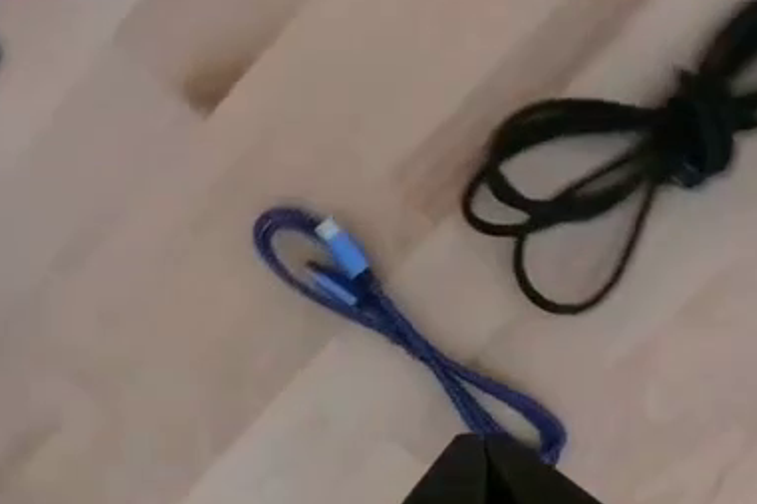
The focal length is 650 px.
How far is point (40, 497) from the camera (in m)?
0.279
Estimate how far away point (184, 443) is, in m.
0.275
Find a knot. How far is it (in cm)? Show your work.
Location: (698, 128)
Endpoints: (689, 188), (702, 73)
Size in pixels = √((702 - 689)² + (188 - 73)²) = 116 px
Actual size ≈ 3.9 cm
Distance = focal length × actual size / size in pixels = 650 × 3.9 / 116 = 21.9 cm
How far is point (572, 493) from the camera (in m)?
0.081
